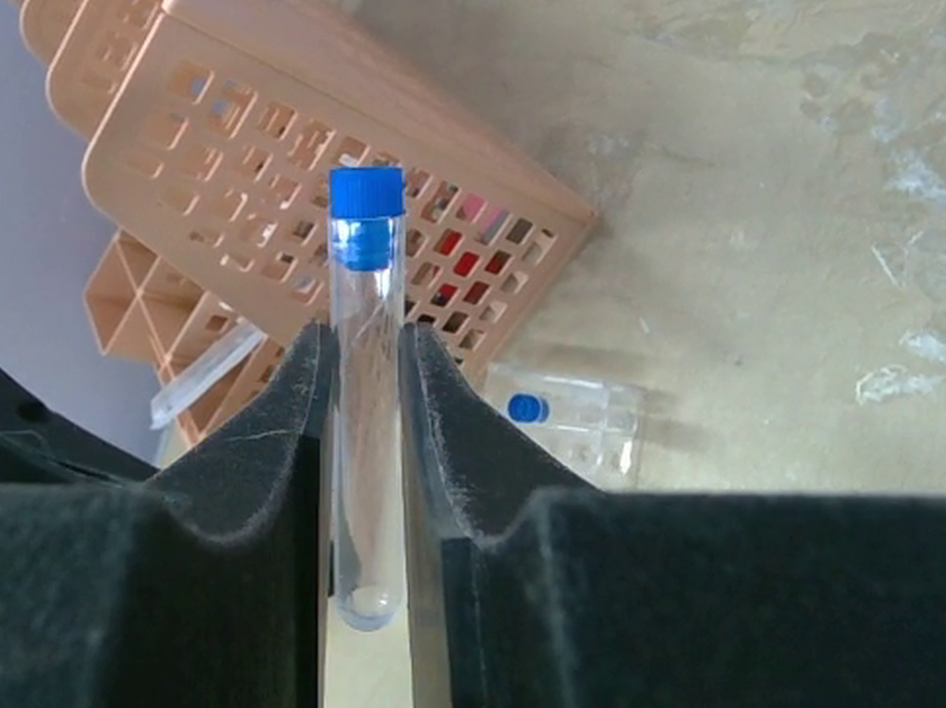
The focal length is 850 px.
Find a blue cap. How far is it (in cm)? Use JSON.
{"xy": [365, 190], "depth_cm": 14.1}
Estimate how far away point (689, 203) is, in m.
0.435
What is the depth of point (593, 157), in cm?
48.7
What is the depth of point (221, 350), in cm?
54.7
